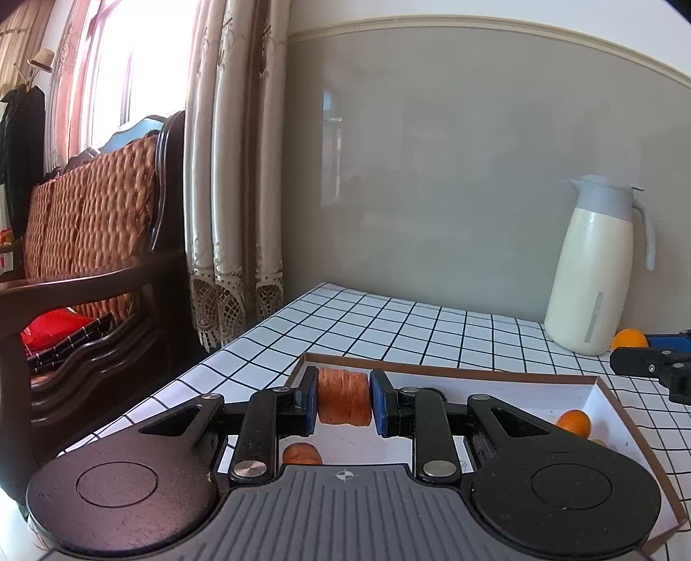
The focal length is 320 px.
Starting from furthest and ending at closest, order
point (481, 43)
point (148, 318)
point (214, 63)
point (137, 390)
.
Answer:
point (148, 318), point (137, 390), point (214, 63), point (481, 43)

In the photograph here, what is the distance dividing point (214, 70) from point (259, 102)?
11.9 centimetres

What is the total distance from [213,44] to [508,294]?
0.746 meters

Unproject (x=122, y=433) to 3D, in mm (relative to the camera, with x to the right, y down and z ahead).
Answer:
(-57, 35, 63)

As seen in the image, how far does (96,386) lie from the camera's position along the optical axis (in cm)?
49.0

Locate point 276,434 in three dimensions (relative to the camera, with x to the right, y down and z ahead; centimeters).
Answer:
(-1.8, 3.5, 7.6)

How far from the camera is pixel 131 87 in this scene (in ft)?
2.951

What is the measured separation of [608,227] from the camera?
1.121 feet

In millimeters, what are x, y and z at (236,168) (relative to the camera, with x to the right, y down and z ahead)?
(-201, -240, 536)

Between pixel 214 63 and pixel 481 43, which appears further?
pixel 214 63

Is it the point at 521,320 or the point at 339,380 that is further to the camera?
the point at 521,320

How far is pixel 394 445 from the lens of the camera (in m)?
0.259

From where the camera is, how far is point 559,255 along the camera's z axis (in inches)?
18.91

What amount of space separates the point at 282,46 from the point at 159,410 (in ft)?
2.110

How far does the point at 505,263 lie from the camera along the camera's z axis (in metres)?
0.526

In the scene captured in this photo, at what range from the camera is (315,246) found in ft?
2.174

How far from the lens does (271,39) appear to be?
462 mm

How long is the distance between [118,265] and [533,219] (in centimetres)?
79.0

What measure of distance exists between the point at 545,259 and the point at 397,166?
31.9cm

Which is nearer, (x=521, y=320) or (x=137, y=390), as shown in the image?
(x=521, y=320)

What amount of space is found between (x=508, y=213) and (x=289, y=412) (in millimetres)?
535

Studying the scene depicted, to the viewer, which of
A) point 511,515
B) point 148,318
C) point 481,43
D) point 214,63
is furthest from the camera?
point 148,318

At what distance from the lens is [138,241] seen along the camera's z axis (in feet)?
2.031
